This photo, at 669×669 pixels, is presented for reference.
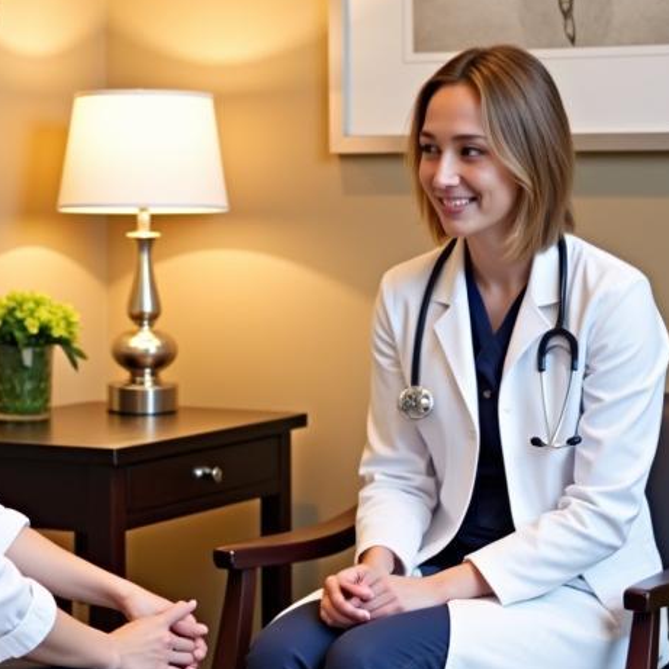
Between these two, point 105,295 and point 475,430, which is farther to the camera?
point 105,295

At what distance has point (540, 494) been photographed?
8.83 feet

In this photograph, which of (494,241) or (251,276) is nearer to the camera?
(494,241)

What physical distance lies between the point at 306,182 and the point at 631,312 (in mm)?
975

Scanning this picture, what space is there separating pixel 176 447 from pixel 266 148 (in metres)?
0.71

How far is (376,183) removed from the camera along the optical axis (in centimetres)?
344

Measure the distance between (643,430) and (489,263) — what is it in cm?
33

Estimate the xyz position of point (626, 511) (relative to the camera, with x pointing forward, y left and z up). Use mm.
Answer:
(2612, -388, -237)

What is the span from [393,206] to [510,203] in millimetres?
736

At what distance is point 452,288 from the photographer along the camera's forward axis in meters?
2.80

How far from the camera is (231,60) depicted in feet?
11.7

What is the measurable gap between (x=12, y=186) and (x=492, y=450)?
1122 millimetres

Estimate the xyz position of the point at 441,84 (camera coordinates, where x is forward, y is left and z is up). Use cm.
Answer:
(273, -15, 35)

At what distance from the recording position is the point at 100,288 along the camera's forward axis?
12.1 feet

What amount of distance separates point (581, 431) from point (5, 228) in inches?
47.9

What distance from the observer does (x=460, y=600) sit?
2.58m

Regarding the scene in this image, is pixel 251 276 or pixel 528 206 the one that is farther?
pixel 251 276

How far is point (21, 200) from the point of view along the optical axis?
3.44 metres

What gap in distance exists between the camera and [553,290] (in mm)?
2711

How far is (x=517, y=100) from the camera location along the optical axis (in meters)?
2.68

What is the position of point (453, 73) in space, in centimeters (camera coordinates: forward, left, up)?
(272, -16, 36)
